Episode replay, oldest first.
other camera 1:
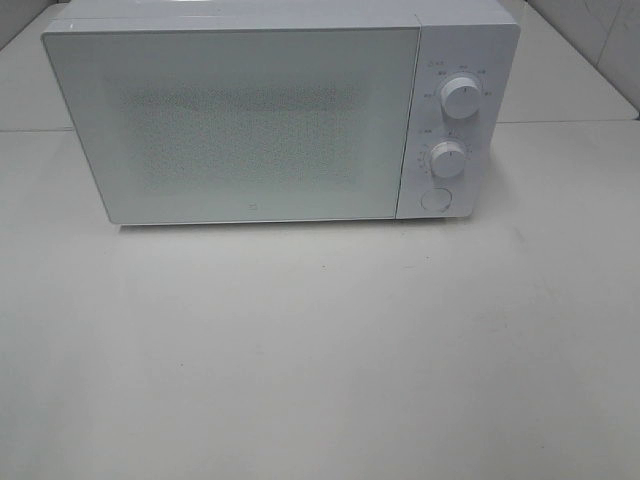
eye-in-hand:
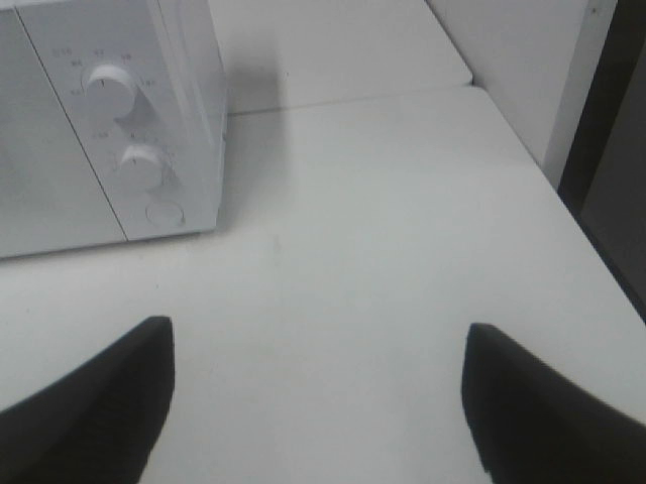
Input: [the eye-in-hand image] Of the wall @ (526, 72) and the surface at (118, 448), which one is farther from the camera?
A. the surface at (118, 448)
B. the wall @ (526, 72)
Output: B. the wall @ (526, 72)
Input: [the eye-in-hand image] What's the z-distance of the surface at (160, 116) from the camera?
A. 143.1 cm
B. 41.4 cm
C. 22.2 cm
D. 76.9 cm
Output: B. 41.4 cm
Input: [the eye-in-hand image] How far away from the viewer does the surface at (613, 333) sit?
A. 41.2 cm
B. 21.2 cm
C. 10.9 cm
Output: A. 41.2 cm
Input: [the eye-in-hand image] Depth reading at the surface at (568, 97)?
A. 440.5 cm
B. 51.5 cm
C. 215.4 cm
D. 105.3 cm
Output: B. 51.5 cm
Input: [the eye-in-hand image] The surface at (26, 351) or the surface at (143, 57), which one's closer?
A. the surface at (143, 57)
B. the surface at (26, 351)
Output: A. the surface at (143, 57)
